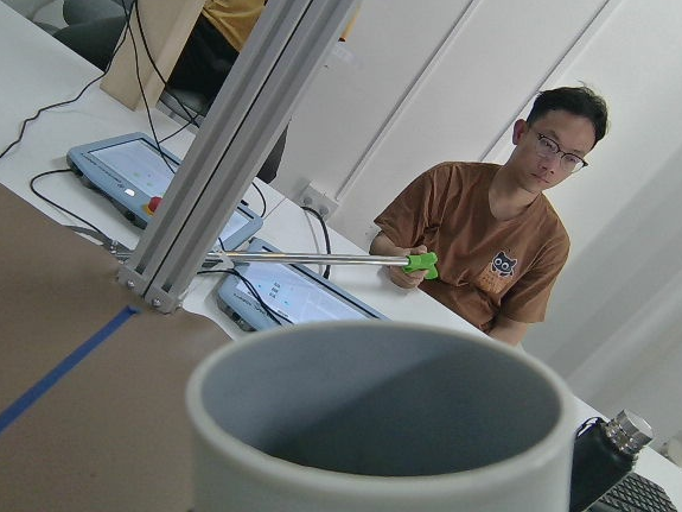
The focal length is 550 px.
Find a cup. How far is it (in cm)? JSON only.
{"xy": [380, 416], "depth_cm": 15.8}
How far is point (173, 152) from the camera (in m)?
1.126
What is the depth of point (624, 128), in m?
2.212
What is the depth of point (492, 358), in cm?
13.9
